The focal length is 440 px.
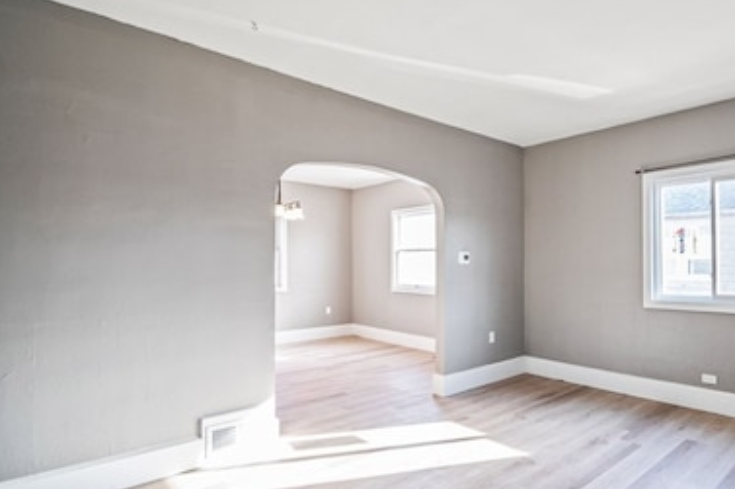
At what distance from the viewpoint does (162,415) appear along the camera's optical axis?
10.1ft

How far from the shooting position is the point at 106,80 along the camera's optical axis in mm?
3034

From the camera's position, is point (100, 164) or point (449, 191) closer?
point (100, 164)

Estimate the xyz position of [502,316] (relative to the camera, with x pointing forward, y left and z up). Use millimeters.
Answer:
(4742, -1569, -817)

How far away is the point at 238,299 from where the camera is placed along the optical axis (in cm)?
334

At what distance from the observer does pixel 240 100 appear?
11.1ft

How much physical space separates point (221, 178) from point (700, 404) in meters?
4.22

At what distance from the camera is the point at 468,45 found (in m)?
2.85

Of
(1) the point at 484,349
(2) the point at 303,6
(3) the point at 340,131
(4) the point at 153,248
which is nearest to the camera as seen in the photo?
(2) the point at 303,6

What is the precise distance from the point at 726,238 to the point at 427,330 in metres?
4.32

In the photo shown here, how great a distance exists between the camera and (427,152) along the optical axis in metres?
4.30

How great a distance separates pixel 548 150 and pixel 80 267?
4205mm

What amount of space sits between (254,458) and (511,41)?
322 cm

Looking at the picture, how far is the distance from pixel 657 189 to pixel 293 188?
19.0ft

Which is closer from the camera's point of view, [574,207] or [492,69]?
[492,69]

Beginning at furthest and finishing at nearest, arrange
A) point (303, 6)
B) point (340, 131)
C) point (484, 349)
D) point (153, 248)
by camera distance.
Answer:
1. point (484, 349)
2. point (340, 131)
3. point (153, 248)
4. point (303, 6)

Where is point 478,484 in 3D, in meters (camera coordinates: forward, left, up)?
(2.49, -0.69, -1.43)

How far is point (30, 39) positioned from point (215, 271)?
1.52 metres

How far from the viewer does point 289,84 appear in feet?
11.8

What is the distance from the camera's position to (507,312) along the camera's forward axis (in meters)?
4.79

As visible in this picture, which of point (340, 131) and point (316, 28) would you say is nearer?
point (316, 28)

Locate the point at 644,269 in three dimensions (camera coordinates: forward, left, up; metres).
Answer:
(3.71, -2.66, -0.24)

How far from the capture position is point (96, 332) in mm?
2945
